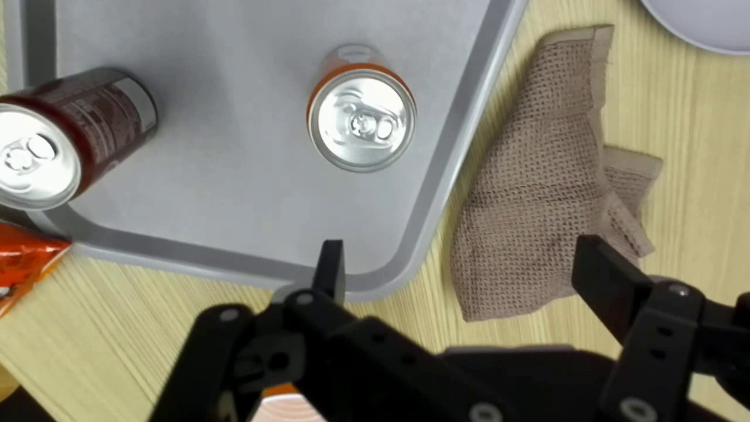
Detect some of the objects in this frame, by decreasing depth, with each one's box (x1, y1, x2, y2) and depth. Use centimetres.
- gray tray: [5, 0, 527, 301], 33.1 cm
- brown cloth: [451, 26, 662, 321], 30.9 cm
- orange snack bag: [0, 223, 70, 318], 29.7 cm
- soda can: [306, 45, 417, 172], 21.2 cm
- soda can: [0, 69, 158, 211], 20.2 cm

